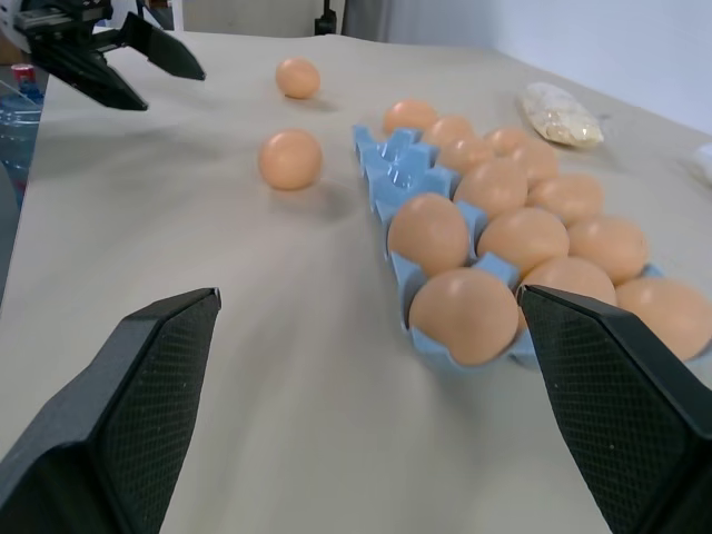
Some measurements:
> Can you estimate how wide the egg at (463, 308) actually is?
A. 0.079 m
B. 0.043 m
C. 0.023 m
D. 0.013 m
B
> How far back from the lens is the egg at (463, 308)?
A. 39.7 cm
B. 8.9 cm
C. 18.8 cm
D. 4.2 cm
C
